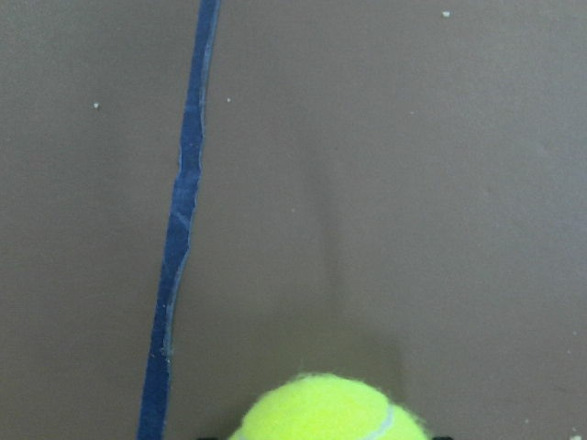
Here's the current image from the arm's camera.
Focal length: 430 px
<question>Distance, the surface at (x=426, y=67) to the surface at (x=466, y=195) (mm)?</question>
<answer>Approximately 55 mm.</answer>
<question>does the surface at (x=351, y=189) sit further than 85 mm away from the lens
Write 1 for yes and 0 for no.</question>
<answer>1</answer>
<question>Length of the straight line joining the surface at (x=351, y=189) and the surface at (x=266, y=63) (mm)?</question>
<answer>Approximately 62 mm.</answer>
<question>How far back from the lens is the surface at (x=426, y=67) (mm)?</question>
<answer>Approximately 175 mm.</answer>
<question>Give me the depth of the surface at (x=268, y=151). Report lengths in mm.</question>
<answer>Approximately 169 mm.</answer>
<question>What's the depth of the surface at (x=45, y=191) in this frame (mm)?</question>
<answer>Approximately 166 mm.</answer>
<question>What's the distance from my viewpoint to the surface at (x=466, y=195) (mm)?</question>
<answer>Approximately 170 mm.</answer>
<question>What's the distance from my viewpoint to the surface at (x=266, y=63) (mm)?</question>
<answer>Approximately 172 mm.</answer>
